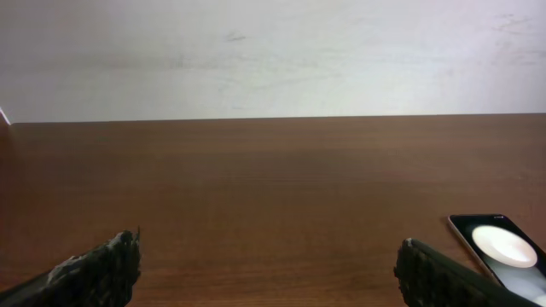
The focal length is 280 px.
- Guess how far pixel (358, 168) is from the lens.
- 45.0 cm
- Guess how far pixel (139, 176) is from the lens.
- 43.6 cm
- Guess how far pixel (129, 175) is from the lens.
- 44.2 cm
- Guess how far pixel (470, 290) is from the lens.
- 6.4 cm
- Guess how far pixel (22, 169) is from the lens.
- 46.0 cm
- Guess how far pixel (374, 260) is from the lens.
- 29.4 cm
